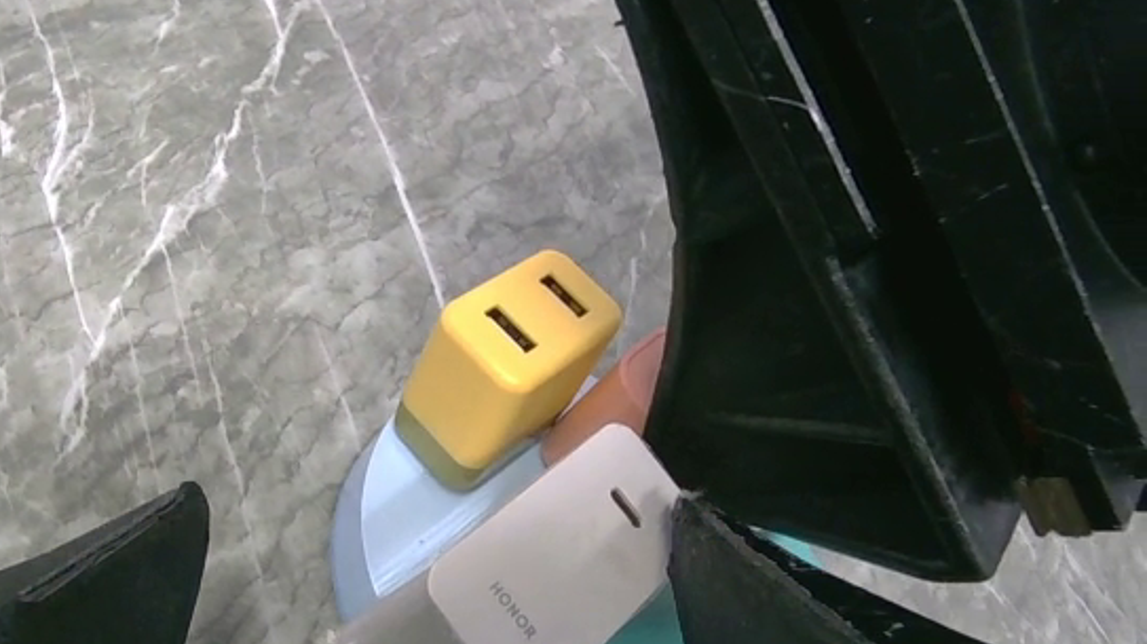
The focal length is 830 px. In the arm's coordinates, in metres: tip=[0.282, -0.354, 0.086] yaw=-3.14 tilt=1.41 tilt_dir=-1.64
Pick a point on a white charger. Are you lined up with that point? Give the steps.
White charger: at (482, 636)
Where the gripper would land if lowered vertically: (363, 586)
Offset right in the picture: about 0.006 m
Offset up in the picture: about -0.023 m
Picture right, in the arm's axes = (cos(yaw), sin(yaw)) = (cos(-3.14), sin(-3.14)) = (-1.000, -0.002)
Picture up, in the arm's axes = (-sin(yaw), cos(yaw)) = (0.002, -1.000)
Move = offset right * picture right + offset up * picture up = 0.006 * (-1.000, -0.002) + (-0.023) * (0.002, -1.000) = (-0.006, 0.023) m
Goal = tip + move = (0.282, -0.354) + (-0.006, 0.023) = (0.276, -0.331) m
Distance to move = sqrt((-0.006)^2 + 0.023^2) = 0.024 m
Lined up (within 0.02 m)? 0.024 >= 0.02, so no
